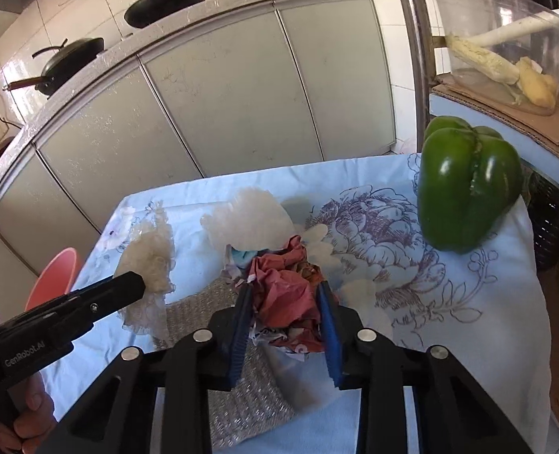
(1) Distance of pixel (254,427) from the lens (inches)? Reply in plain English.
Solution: Along the camera's viewing axis, pixel (254,427) is 4.0 in out.
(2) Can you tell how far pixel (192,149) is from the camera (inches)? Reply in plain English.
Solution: The camera depth at pixel (192,149) is 25.4 in.
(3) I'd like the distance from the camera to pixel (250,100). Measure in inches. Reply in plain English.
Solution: Pixel (250,100) sits 24.9 in from the camera.
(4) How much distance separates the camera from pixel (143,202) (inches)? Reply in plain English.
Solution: The camera is separated from pixel (143,202) by 12.8 in.
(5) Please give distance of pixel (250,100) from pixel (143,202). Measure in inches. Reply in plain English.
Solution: A string stretched from pixel (250,100) to pixel (143,202) would measure 18.1 in.
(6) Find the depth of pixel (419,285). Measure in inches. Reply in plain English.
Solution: The distance between the lens and pixel (419,285) is 5.5 in.
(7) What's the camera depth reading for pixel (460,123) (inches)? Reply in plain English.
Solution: The distance between the lens and pixel (460,123) is 4.4 in.
